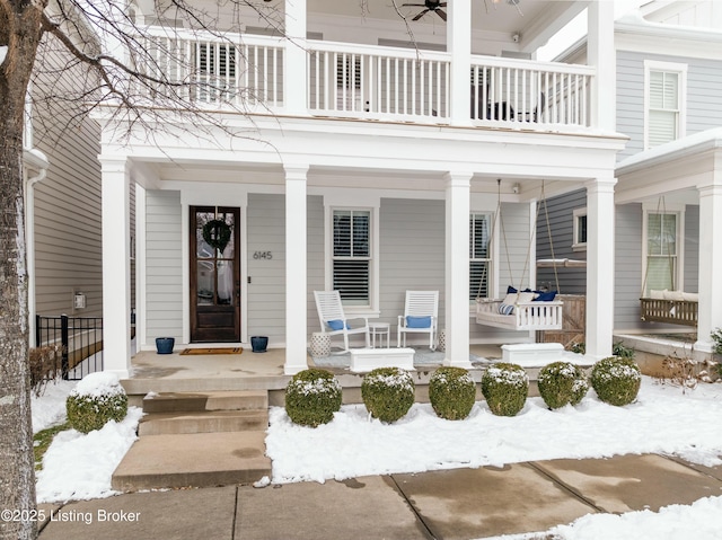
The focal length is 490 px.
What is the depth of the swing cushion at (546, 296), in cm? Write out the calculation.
Opposite edges: (534, 297), (556, 296)
Actual size ≈ 31.6 cm
Apparent size = √((556 − 534)² + (297 − 296)²) = 22 px
Depth = focal length × actual size / apparent size = 490 × 31.6 / 22 = 703.8 cm
